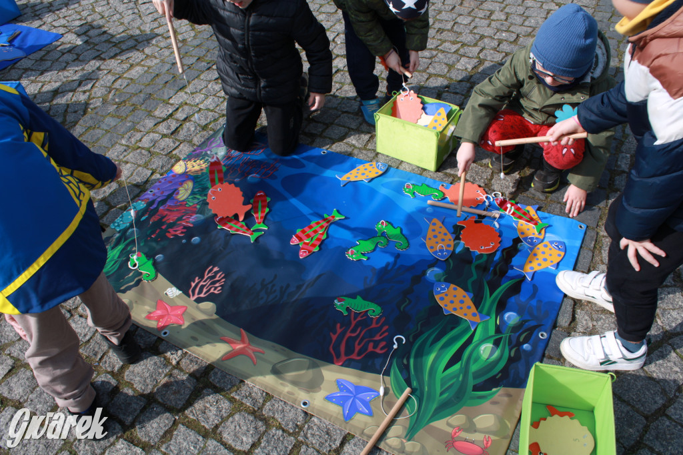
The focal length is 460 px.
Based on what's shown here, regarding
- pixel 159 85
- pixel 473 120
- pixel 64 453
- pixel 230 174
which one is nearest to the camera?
pixel 64 453

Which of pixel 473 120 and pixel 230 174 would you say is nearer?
pixel 473 120

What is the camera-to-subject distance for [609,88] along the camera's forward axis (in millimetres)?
2627

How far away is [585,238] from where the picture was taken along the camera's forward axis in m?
2.73

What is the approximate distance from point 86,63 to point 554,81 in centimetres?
446

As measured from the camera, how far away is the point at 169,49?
4.79 metres

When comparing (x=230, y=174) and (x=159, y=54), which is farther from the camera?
(x=159, y=54)

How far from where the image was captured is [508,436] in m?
1.99

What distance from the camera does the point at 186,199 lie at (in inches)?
127

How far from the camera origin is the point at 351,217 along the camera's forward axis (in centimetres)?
302

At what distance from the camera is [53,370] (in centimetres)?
193

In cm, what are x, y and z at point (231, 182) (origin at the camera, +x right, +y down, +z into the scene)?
(-80, -32, 331)

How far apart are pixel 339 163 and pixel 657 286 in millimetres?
2128

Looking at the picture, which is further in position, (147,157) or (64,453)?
(147,157)

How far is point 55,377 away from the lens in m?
1.95

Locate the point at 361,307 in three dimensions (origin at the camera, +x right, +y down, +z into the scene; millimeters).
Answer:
(109, 443, 2533)

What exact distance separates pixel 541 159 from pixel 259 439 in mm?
2537

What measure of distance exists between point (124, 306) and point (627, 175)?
10.2ft

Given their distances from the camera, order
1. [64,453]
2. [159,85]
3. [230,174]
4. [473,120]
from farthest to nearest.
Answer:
1. [159,85]
2. [230,174]
3. [473,120]
4. [64,453]

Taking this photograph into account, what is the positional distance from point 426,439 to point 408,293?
79 cm

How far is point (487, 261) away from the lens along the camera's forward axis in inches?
105

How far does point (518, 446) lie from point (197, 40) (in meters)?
4.71

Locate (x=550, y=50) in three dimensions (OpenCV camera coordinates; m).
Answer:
(1.07, -0.91, 2.36)
